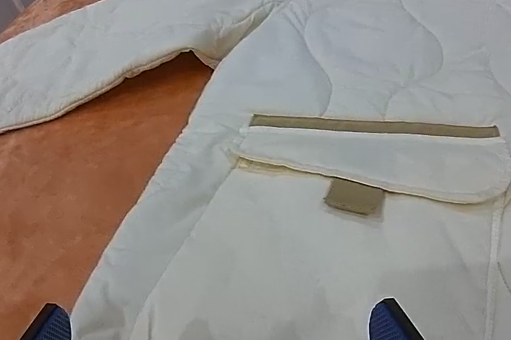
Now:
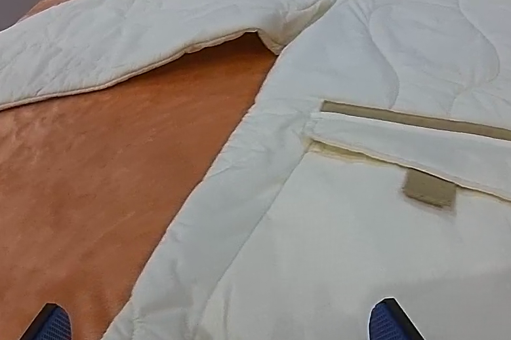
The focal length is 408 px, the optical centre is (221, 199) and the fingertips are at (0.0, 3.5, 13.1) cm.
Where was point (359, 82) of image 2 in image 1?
[290, 91]
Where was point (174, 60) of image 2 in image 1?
[116, 86]
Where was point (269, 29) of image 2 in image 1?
[203, 47]
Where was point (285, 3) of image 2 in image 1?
[219, 18]
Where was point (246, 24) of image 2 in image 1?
[179, 44]
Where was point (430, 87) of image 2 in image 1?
[365, 89]
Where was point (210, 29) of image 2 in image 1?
[147, 52]
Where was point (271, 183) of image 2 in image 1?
[196, 203]
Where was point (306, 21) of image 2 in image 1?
[241, 33]
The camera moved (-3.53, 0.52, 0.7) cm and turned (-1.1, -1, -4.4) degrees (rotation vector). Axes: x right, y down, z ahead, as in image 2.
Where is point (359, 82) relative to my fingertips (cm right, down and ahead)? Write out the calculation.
Same point in image 1: (290, 91)
Lens distortion: too large to triangulate
Depth by eye ~ 24.6 cm
Right of the camera ~ 9.0 cm
Down from the camera ~ -7.6 cm
From the fingertips = (right, down, depth) - fingertips = (9.0, -7.6, 24.6) - (0.0, 3.5, 13.1) = (9.0, -11.1, 11.5) cm
Between the fingers? no
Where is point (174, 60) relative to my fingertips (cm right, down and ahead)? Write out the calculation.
Same point in image 1: (116, 86)
Lens distortion: small
Corrected for the turn = (116, 86) rotated by (1.1, 1, 4.4) degrees = (132, 71)
Parallax in x = 132 - 174 = -42 px
Pixels from centre = 132 - 221 = -89 px
Depth = (focal length * move right - pixels from centre * move ahead) / parallax = (408 * (-3.53) - (-89) * 0.7) / (-42) = (-1440.24 - (-62.3)) / (-42) = -1377.94 / (-42) = 32.8 cm
Right of the camera ~ -4.0 cm
Down from the camera ~ -11.8 cm
From the fingertips = (right, down, depth) - fingertips = (-4.0, -11.8, 32.8) - (0.0, 3.5, 13.1) = (-4.0, -15.3, 19.7) cm
Between the fingers? no
